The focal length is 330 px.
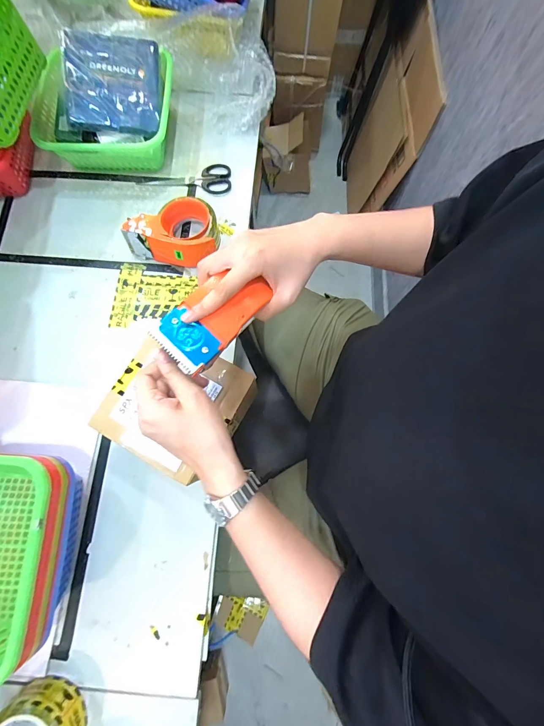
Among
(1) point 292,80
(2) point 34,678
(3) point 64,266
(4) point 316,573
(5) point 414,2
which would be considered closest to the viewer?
(4) point 316,573

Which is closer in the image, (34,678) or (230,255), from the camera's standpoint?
(230,255)

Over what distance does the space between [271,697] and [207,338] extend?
53.79 inches

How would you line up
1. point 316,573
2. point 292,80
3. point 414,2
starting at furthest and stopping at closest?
point 292,80 > point 414,2 > point 316,573

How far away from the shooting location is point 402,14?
1.05 metres

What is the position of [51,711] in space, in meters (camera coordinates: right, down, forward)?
(-0.259, 0.409, 0.387)

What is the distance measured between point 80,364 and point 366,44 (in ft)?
4.71

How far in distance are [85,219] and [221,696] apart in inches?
50.57

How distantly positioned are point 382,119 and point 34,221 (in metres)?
1.25

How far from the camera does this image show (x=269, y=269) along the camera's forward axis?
309 millimetres

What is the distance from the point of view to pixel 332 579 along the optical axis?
299 mm

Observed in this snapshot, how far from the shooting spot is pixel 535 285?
19.1cm

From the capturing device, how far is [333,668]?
0.896ft

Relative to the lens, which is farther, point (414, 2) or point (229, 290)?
point (414, 2)

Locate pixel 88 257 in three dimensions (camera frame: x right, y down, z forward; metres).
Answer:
(-0.323, -0.185, 0.580)

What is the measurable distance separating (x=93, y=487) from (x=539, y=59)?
101.0cm

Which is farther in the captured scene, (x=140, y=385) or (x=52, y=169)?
(x=52, y=169)

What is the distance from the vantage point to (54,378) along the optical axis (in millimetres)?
525

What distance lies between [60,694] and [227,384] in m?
0.43

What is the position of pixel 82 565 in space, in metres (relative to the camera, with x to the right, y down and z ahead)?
(-0.265, 0.283, 0.461)

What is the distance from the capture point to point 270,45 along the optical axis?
109.0 centimetres

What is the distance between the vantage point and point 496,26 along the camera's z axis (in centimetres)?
69.8

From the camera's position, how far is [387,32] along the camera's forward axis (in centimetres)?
111.4
